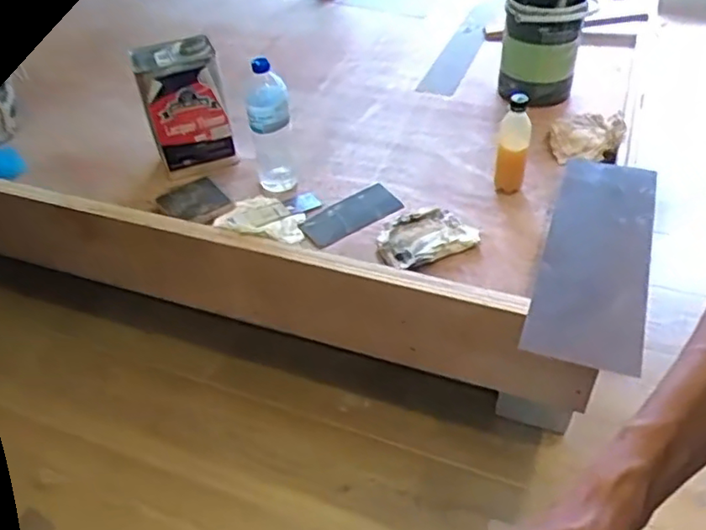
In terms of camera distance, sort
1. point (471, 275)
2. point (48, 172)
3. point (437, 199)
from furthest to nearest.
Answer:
point (48, 172), point (437, 199), point (471, 275)

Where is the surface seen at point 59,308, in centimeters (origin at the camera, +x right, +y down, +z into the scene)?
(-68.1, 10.0, 146.1)

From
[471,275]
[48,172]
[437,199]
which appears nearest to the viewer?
[471,275]

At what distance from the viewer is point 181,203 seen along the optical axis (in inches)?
45.58

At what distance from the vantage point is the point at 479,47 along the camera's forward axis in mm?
1567

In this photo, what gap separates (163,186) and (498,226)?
2.151ft

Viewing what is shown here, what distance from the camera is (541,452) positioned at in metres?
1.21

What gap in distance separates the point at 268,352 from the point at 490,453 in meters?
0.50

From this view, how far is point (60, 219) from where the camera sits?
116.2 centimetres

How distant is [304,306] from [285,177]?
0.27 meters

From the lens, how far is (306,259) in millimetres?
1030

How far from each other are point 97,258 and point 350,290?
500 millimetres

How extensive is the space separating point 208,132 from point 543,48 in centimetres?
71.4

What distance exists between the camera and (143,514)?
45.24 inches

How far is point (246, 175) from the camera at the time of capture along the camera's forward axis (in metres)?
1.23

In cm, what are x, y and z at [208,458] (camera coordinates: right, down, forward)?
(-27.8, 37.4, 121.7)

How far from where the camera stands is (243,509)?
1142 millimetres

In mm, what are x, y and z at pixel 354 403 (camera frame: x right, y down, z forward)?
(3, 284, 1292)

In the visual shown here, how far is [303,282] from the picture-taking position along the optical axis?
3.503ft

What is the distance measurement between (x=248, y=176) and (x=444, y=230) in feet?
1.31

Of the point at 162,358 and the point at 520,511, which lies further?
the point at 162,358

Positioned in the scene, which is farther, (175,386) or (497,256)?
(175,386)

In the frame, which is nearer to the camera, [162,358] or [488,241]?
[488,241]
